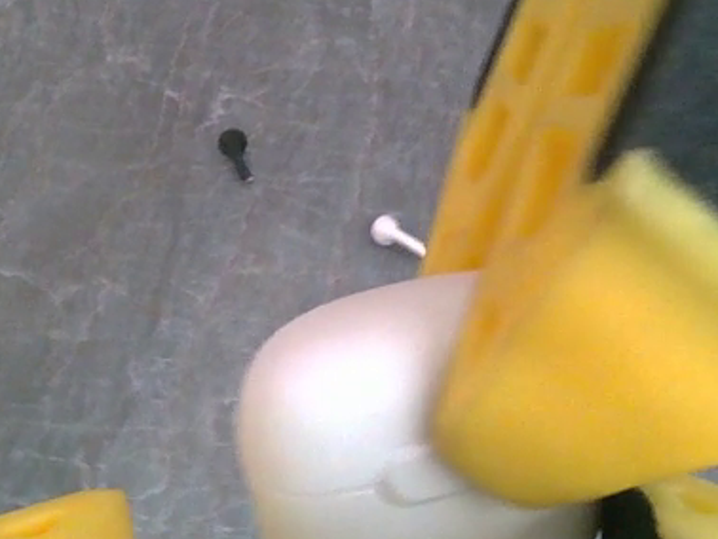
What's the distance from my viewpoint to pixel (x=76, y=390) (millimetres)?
Estimated at 355 mm.

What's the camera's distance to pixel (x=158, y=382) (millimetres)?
Estimated at 361 mm.

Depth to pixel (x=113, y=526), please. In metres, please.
The camera is 0.086 m from pixel (x=113, y=526).

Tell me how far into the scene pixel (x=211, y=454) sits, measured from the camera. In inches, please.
Around 13.8 in.

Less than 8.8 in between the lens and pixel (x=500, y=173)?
Yes.

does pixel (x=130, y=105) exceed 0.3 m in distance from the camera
Yes.

